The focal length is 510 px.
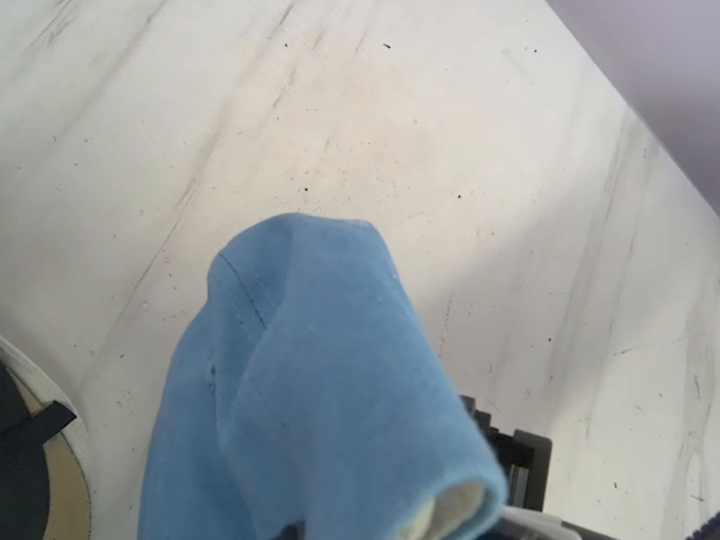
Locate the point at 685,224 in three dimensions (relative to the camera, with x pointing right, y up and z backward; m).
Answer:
(0.328, 0.043, -0.544)

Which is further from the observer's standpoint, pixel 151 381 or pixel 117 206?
pixel 117 206

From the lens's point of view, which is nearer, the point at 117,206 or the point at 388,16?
the point at 117,206

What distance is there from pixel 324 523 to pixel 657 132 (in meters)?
0.696

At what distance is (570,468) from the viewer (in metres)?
0.398

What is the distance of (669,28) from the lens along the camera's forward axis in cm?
58.9

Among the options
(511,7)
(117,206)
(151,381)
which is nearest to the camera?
(151,381)

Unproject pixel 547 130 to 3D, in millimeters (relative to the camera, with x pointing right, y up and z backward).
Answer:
(183, 130, -520)

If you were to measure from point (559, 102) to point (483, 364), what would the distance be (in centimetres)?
29.1

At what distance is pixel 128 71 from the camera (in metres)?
0.375

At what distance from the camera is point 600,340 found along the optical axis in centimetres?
45.1

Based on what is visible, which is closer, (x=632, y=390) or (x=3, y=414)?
(x=3, y=414)

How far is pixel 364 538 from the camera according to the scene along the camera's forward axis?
0.254ft

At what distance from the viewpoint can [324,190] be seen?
401mm

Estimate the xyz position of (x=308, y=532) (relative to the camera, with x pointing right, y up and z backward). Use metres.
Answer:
(-0.009, -0.041, -0.084)

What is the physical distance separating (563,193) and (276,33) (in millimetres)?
299

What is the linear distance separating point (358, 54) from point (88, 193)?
0.865 feet

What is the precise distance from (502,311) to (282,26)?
11.73 inches

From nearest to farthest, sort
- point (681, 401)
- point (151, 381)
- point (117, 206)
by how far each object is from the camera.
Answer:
point (151, 381) → point (117, 206) → point (681, 401)

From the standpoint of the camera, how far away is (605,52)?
650 mm

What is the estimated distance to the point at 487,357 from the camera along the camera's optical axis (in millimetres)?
404

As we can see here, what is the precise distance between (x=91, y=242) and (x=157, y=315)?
6.4cm

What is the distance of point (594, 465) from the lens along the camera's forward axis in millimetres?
406
